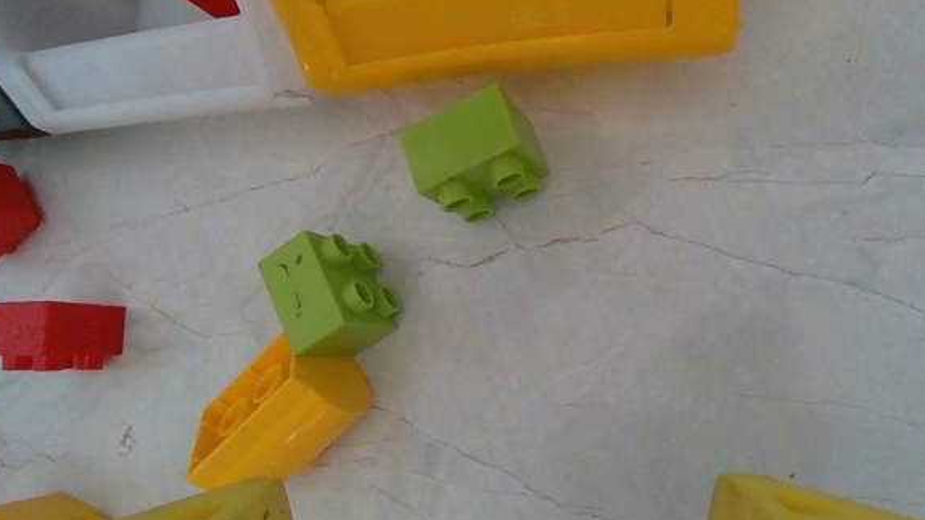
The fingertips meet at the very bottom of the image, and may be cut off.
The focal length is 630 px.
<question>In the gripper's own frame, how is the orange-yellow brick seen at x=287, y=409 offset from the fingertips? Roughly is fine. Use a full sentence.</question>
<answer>It's 0.06 metres to the left, 0.04 metres down and 0.07 metres forward in the gripper's frame.</answer>
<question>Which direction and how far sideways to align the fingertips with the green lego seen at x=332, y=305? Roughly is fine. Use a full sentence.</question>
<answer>Laterally, the green lego seen at x=332, y=305 lies away from the gripper tips by 0.05 metres to the left.</answer>
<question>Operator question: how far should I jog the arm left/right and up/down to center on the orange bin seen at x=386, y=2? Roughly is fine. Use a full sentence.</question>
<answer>In the wrist camera view, aligning the jaws with the orange bin seen at x=386, y=2 takes a move of 0.03 metres to the left and 0.06 metres up.</answer>
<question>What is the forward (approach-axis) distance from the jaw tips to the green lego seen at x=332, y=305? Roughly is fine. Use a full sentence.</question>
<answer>Depth-wise, along the approach, the green lego seen at x=332, y=305 lies in front of the fingers by 0.09 metres.</answer>
